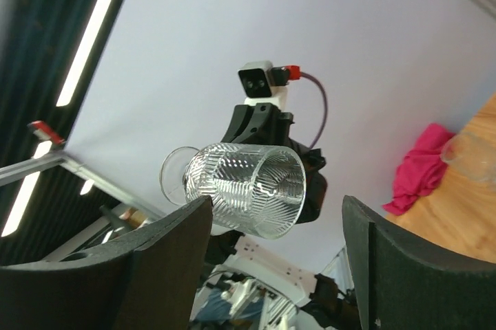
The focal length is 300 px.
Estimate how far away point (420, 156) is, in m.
0.767
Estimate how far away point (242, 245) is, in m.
0.622
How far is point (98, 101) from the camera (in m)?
0.879
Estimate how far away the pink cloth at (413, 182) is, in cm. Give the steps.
True span ≈ 25.7 cm
Endpoints: (394, 214), (446, 130)
Apparent span = √((446 − 394)² + (214 − 130)²) = 99 px
Distance from the camera = focal length × true span ÷ apparent span = 300 × 25.7 ÷ 99 = 77.9 cm
